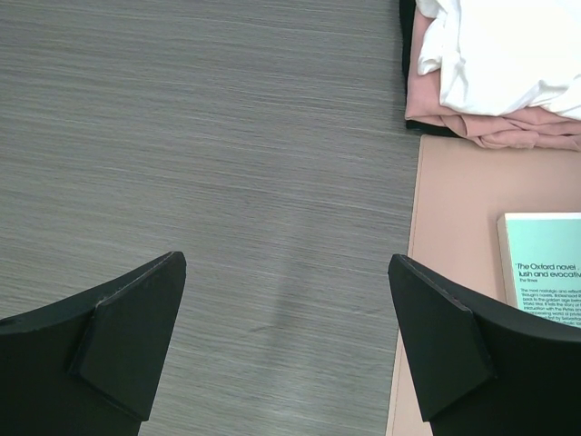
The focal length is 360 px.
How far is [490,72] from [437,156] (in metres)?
0.093

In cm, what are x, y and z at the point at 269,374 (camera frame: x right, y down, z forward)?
(-2.1, 14.4, 32.5)

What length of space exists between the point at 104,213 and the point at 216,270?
0.140 m

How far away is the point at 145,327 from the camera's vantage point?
110mm

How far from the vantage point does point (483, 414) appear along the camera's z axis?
7.8 cm

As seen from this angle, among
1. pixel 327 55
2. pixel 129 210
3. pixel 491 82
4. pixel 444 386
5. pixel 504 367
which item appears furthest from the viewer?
pixel 327 55

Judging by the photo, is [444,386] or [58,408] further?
[444,386]

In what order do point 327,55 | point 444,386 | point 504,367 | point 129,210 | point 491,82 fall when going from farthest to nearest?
point 327,55 > point 129,210 > point 491,82 > point 444,386 > point 504,367

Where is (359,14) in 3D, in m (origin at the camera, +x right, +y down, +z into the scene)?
(0.083, -0.251, 0.436)

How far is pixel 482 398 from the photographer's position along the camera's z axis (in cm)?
7.7

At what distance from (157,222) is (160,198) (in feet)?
0.090

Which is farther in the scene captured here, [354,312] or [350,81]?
[350,81]

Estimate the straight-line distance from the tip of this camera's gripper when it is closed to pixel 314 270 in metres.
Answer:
0.205

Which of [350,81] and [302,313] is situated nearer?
[302,313]

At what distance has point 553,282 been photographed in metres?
0.298

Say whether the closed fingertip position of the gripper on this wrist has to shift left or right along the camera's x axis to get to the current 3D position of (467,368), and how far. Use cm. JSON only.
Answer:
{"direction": "right", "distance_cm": 4.5}

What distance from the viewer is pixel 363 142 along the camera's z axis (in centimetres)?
38.6

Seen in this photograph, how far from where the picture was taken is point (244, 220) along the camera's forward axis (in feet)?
1.211

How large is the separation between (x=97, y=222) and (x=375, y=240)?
0.961 ft

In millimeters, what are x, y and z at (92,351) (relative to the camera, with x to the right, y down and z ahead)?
(-46, 31, 81)

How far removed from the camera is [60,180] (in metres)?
0.395

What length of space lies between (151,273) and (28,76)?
1.552 ft

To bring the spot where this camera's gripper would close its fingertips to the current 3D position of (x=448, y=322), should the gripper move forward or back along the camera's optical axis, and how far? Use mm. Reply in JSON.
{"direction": "back", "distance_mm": 55}

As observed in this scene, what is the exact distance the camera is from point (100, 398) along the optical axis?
85mm

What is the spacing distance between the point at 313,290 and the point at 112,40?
401 mm

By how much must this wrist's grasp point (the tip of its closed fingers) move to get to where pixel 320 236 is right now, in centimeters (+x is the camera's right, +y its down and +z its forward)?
(3.1, 0.1, 21.0)

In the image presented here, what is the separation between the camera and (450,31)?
1.058 feet
